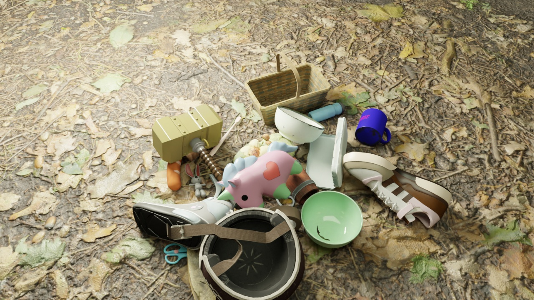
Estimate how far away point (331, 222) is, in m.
0.921
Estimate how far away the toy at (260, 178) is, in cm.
95.1
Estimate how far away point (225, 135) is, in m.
1.187
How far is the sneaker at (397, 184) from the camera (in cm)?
100.5
